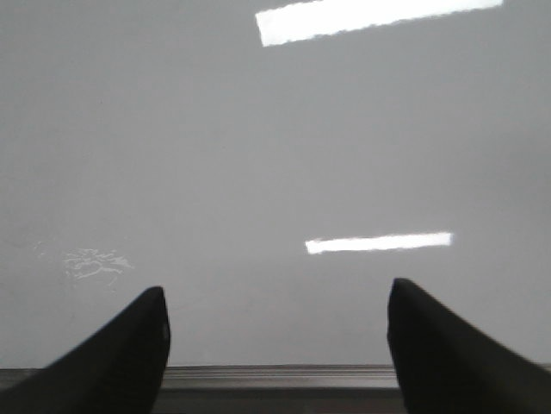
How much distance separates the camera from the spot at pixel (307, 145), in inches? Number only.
14.5
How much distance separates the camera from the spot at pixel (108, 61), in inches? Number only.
16.1
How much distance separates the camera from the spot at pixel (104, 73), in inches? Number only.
16.1
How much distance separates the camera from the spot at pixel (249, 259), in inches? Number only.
14.4
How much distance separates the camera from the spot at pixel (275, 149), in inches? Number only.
14.7
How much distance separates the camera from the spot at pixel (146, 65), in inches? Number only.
15.8
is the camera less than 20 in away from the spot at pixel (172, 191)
yep
